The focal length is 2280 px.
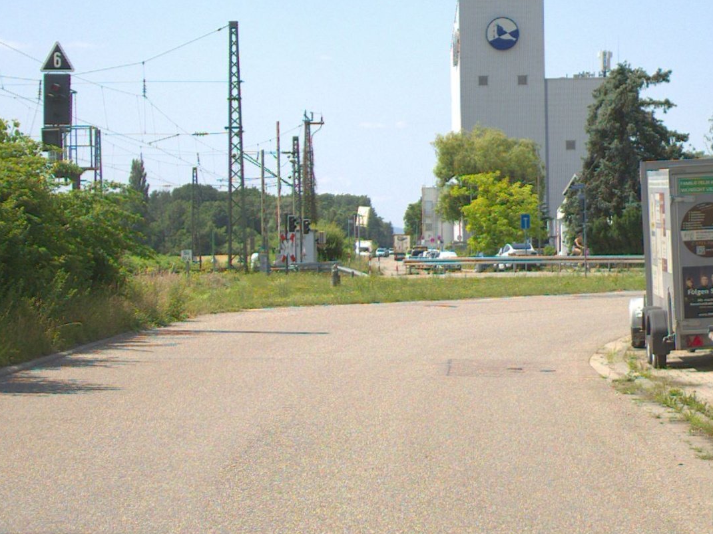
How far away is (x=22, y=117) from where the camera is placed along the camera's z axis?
34.6 meters

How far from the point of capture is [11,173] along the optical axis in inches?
1112

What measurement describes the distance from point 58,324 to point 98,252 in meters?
7.31

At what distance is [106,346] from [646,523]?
19.9 m

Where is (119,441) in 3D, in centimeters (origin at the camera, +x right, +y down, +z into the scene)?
(-176, 128, 1701)

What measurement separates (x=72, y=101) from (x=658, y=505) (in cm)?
4470

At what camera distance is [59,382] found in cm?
2434

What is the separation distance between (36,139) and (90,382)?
10.9 meters

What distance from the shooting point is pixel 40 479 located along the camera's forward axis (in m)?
14.3

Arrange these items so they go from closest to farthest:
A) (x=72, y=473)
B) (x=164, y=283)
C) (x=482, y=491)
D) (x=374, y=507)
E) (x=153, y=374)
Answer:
(x=374, y=507) → (x=482, y=491) → (x=72, y=473) → (x=153, y=374) → (x=164, y=283)

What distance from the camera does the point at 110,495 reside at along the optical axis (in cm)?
1355

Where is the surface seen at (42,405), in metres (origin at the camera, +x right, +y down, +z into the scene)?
(-2.86, 1.25, 20.88)

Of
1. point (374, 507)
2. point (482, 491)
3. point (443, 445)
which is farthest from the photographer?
point (443, 445)

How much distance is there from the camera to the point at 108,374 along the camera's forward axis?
2555 centimetres

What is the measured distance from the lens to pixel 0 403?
21.1 meters

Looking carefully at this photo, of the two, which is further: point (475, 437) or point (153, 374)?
point (153, 374)

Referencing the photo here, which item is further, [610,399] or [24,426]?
[610,399]

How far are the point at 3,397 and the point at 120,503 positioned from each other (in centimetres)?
923

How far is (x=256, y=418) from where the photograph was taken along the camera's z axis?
19.2 metres

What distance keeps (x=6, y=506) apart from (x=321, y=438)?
4.90 m

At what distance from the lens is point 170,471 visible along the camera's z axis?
48.9 ft

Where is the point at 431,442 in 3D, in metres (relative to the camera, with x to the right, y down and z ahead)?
(0.56, 1.32, 17.24)

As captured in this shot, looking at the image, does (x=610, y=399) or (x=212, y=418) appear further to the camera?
(x=610, y=399)
